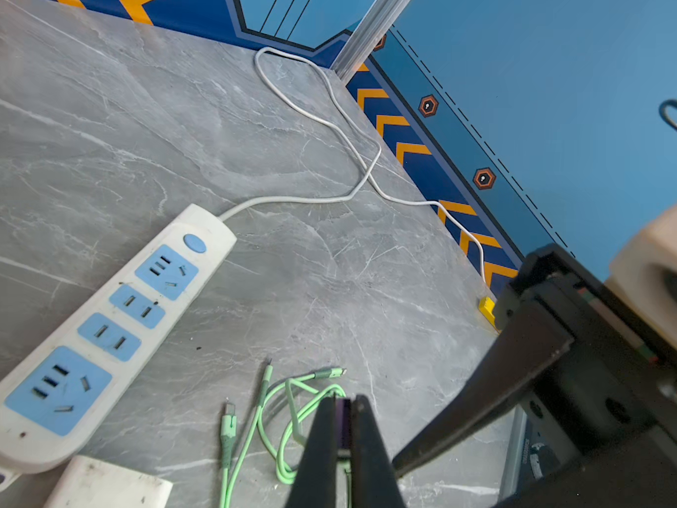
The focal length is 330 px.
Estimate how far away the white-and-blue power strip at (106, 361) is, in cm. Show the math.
True size ~ 5.2 cm
Edges: (66, 319), (129, 385)
Size in pixels = sqrt((129 - 66)**2 + (385 - 319)**2) = 91 px
Distance from the camera = focal length * true size / size in pixels = 330 * 5.2 / 91 = 18.9 cm
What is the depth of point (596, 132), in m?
0.61
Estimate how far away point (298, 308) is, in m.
0.35
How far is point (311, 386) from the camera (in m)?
0.31
